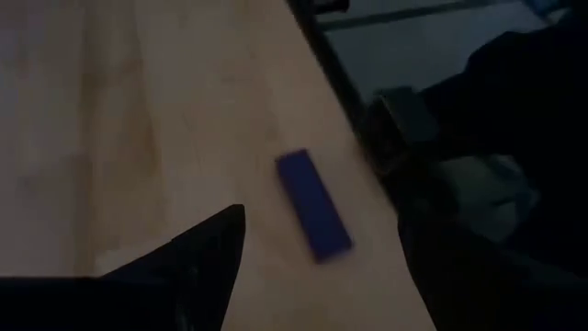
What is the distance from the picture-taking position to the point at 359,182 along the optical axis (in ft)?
0.712

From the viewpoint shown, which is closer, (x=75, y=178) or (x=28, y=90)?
(x=75, y=178)

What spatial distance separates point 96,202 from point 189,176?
0.205 ft

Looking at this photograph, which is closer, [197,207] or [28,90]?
[197,207]

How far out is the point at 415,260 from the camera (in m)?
0.094

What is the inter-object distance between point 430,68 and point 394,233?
16.7 cm

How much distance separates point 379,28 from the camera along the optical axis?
0.298 metres

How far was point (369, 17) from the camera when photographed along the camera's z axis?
305mm

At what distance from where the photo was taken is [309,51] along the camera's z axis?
27.7cm

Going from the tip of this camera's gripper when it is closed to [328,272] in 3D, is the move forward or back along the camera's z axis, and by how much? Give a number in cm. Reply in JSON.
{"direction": "forward", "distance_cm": 7.7}

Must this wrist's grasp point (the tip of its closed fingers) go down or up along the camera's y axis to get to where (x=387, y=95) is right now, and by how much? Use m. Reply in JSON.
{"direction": "up", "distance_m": 0.066}

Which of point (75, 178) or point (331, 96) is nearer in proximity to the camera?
point (75, 178)

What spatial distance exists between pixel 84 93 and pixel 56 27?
0.300 feet

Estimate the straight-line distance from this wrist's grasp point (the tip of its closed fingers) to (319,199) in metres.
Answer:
0.086

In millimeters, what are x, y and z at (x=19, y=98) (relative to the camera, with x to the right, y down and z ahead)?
(-219, -55, 234)

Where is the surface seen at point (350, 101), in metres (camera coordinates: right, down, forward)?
(0.046, -0.056, 0.252)

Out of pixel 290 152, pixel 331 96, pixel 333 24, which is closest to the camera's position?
pixel 290 152

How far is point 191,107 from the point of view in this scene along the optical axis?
24.0 centimetres

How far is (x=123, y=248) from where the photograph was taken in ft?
0.610

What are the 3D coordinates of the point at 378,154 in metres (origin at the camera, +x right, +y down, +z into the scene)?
(0.061, -0.010, 0.217)

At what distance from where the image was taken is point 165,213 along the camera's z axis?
19.8cm

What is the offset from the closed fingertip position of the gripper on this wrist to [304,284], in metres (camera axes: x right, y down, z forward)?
(-0.005, 0.052, 0.073)

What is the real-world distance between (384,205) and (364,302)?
6.6 cm

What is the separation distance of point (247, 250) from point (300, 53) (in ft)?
0.601

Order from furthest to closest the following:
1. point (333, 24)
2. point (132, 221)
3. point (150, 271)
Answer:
point (333, 24) → point (132, 221) → point (150, 271)

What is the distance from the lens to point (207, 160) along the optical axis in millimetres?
218
